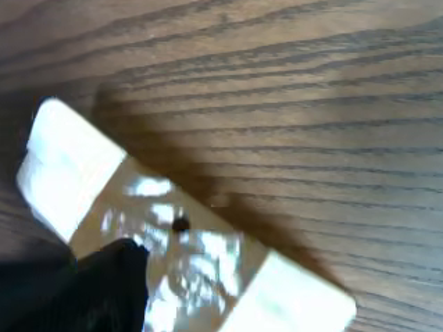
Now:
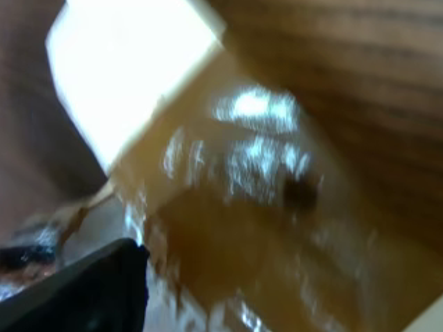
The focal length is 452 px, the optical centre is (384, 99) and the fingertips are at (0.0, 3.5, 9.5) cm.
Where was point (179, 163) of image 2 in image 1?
[112, 224]
